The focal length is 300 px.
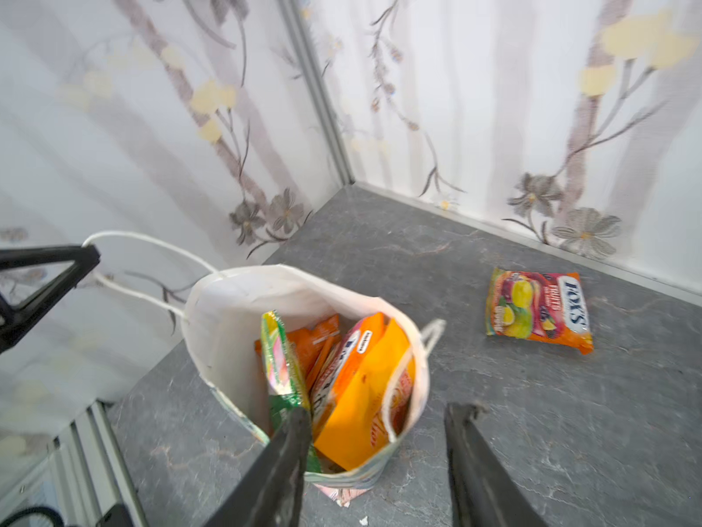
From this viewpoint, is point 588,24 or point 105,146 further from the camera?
point 105,146

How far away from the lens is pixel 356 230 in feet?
2.330

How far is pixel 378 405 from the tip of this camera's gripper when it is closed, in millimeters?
200

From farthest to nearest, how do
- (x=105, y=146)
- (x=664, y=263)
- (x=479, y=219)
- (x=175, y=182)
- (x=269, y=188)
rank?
(x=269, y=188), (x=479, y=219), (x=175, y=182), (x=105, y=146), (x=664, y=263)

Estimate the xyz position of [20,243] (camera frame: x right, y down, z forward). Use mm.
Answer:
(-485, -28, 472)

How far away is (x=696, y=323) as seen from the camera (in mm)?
392

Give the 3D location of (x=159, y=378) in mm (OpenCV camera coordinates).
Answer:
(-376, 211, 618)

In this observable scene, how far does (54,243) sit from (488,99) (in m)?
0.720

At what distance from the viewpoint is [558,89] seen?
0.391 m

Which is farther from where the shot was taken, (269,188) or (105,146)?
(269,188)

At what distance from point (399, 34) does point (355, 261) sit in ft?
1.309

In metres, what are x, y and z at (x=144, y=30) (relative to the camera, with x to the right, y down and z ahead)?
(-0.319, -0.338, 0.474)

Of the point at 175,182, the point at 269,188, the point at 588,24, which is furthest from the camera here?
the point at 269,188

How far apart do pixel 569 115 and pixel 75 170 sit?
74.0 centimetres

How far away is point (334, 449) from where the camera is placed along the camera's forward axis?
0.261 meters

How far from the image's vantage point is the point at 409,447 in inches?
16.29

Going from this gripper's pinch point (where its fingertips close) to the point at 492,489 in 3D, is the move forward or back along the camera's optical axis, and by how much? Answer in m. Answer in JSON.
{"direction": "back", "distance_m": 0.032}

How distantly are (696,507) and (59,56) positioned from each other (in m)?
0.933

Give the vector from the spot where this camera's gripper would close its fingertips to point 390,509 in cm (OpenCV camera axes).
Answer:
(4.5, 24.2, 28.5)

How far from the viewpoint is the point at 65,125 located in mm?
455

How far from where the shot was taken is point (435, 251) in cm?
60.4

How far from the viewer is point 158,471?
0.505 m

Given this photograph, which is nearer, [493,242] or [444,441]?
[444,441]

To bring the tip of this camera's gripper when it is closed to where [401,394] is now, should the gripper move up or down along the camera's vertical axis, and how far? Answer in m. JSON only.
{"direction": "down", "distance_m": 0.068}

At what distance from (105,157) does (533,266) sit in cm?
73.8

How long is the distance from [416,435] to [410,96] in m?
0.541

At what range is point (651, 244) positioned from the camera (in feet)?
1.390
